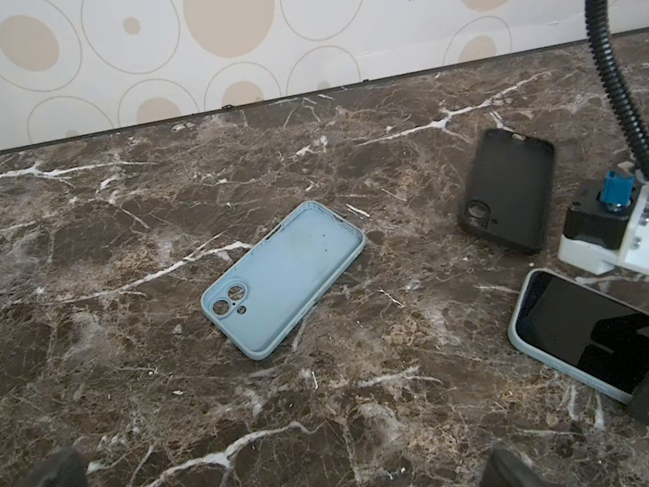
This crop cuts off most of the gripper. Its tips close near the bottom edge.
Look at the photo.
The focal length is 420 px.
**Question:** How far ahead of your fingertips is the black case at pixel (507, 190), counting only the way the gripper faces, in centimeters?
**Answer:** 32.1 cm

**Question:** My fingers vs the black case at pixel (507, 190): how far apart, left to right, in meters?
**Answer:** 0.225 m to the right

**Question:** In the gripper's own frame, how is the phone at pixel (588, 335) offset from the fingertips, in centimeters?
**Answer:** 23.4 cm to the right, 11.6 cm down, 18.6 cm forward

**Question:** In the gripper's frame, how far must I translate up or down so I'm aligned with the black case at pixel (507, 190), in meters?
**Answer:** 0.059 m down

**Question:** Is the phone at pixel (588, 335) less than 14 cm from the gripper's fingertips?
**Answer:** no

